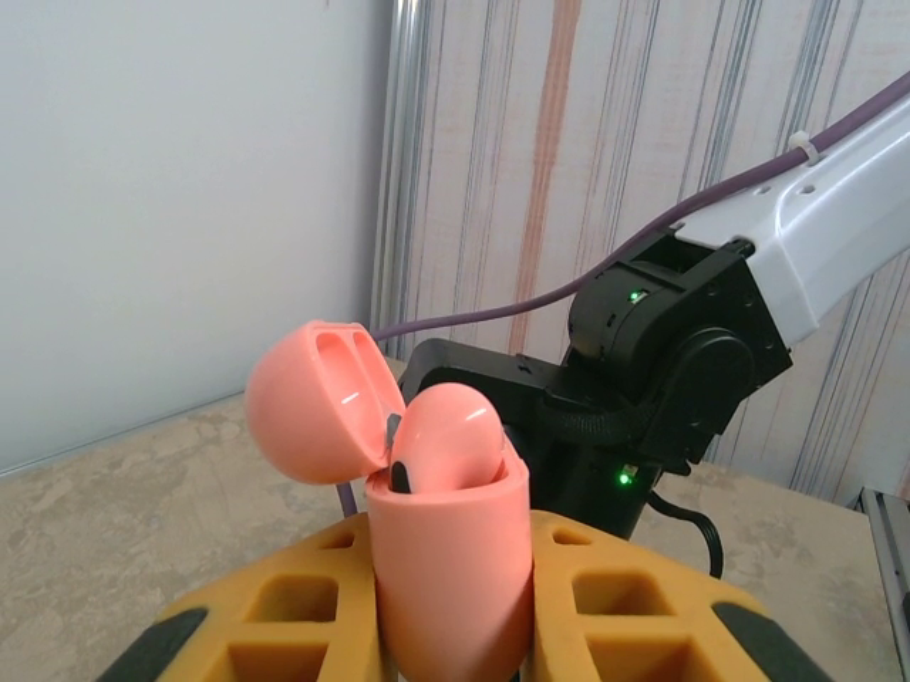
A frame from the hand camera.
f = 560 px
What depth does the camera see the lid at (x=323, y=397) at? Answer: Around 7.4 cm.
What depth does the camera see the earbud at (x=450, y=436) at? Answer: Around 7.2 cm.
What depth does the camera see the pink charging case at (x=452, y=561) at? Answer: Around 6.6 cm.
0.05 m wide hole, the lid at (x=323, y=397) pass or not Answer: Yes.
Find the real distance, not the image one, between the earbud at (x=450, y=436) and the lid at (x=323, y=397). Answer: Around 1.8 cm.
